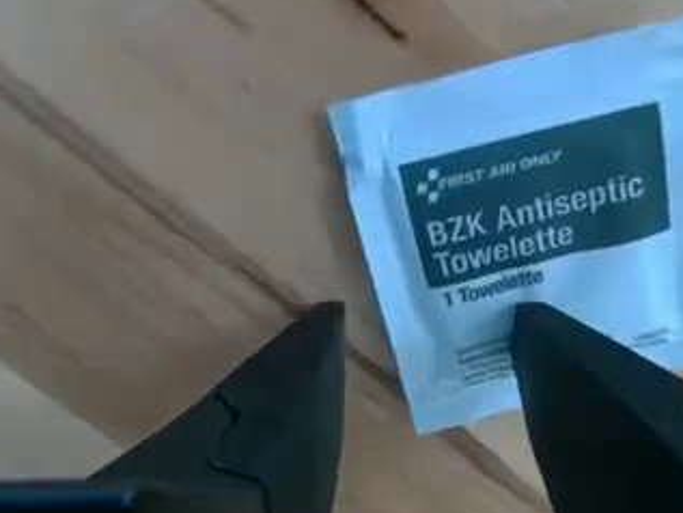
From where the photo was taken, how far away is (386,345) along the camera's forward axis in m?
0.11

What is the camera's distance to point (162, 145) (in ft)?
0.31

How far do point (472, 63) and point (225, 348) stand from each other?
0.06m

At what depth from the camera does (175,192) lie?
0.10m

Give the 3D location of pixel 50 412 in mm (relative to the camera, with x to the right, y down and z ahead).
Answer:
(-45, 24, 111)

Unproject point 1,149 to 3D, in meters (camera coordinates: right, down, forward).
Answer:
(-0.045, -0.014, 0.094)

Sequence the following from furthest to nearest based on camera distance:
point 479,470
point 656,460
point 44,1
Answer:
1. point 479,470
2. point 44,1
3. point 656,460

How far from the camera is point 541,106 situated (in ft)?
0.30

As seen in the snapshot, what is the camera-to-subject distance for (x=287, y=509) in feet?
0.22

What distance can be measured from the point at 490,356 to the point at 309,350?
1.29 inches

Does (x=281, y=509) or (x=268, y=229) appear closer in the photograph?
(x=281, y=509)

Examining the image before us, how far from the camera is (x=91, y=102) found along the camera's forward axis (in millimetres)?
92

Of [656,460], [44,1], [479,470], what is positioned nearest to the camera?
[656,460]

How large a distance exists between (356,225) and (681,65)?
49 mm

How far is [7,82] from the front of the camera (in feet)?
0.30

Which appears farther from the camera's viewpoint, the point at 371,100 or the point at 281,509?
the point at 371,100

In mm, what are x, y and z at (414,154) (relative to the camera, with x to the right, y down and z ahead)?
(10, -14, 93)

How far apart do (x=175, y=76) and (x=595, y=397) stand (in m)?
0.06

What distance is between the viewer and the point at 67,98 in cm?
9.1

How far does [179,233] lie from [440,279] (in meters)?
0.04

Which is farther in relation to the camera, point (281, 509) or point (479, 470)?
point (479, 470)

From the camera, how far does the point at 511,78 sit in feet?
0.29
